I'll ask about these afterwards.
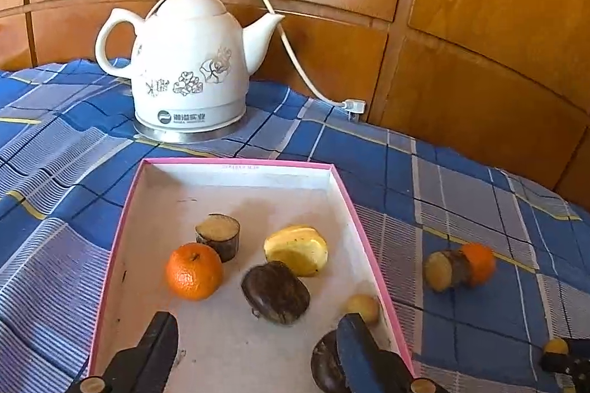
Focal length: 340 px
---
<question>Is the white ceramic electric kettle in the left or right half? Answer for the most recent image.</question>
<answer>left</answer>
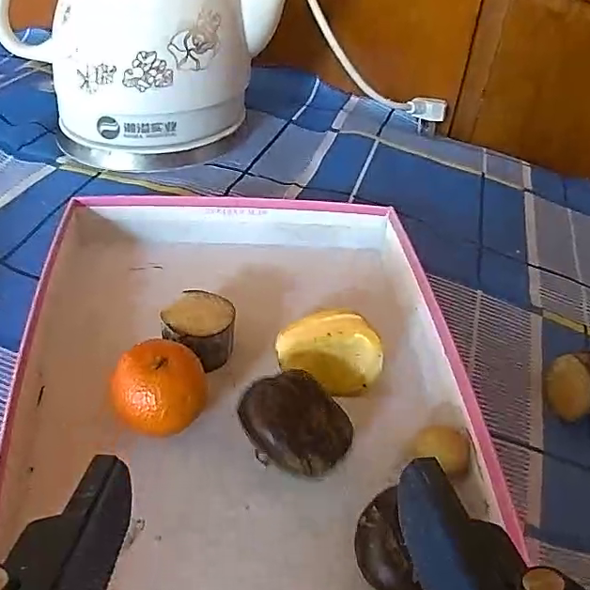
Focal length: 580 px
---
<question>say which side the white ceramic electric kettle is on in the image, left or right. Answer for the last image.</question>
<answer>left</answer>
